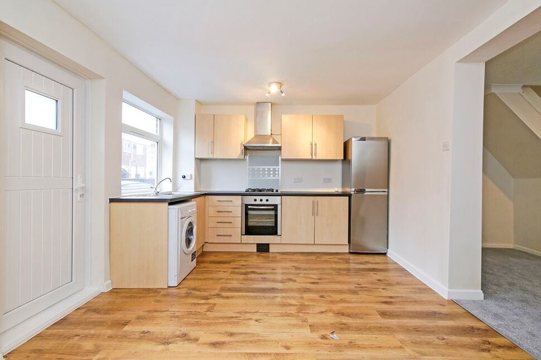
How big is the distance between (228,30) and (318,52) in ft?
3.01

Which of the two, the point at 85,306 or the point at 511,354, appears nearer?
the point at 511,354

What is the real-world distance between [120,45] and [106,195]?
148 cm

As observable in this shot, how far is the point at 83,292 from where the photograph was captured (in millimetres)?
2309

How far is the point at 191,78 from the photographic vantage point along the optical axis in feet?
10.6

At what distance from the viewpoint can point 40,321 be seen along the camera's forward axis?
182 centimetres

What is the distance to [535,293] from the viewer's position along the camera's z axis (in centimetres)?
244

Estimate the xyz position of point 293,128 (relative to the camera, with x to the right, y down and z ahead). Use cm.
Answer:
(37, -85, 407)

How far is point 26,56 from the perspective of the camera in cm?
180

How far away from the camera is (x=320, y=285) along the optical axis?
8.65 feet

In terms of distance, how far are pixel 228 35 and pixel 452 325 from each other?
3017 mm

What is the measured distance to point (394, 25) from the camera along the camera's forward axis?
206 centimetres

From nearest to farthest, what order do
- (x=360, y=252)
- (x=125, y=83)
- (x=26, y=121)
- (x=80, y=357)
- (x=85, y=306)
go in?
(x=80, y=357)
(x=26, y=121)
(x=85, y=306)
(x=125, y=83)
(x=360, y=252)

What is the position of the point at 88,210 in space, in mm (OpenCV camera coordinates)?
(-1743, 291, 2377)

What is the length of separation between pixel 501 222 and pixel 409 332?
3809 mm

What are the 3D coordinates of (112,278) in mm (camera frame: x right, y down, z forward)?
(-1608, 1006, 2525)

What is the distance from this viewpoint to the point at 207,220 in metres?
3.88

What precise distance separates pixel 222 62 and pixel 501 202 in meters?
4.97

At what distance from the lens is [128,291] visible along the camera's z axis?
2.46 meters

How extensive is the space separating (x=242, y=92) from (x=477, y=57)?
2.75 meters

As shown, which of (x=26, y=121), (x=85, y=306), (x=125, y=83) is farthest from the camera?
(x=125, y=83)

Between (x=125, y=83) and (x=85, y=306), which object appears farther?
(x=125, y=83)
